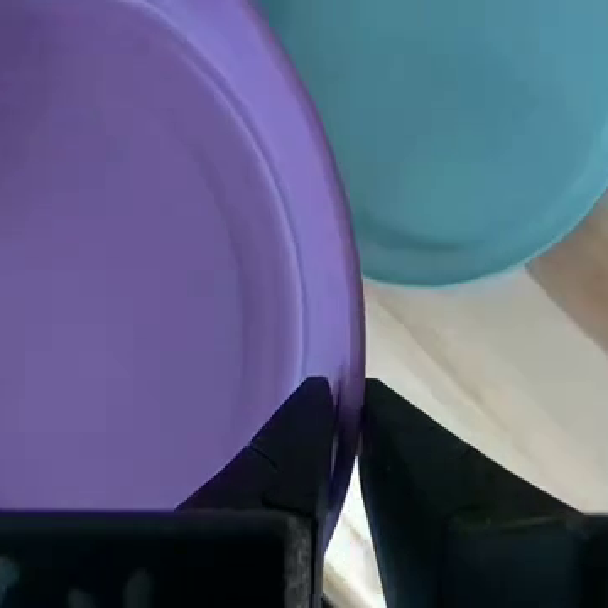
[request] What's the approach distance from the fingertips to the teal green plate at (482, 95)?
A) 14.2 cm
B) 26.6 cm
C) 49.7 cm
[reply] A
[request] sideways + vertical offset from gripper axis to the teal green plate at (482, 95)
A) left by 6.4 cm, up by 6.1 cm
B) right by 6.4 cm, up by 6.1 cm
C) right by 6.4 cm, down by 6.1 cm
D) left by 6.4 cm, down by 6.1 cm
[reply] B
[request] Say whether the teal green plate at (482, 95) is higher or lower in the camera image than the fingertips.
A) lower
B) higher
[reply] B
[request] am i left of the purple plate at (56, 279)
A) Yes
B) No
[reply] B
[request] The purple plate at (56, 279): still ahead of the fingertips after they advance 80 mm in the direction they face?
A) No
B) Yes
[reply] A
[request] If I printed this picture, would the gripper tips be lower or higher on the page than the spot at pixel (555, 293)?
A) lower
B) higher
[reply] A
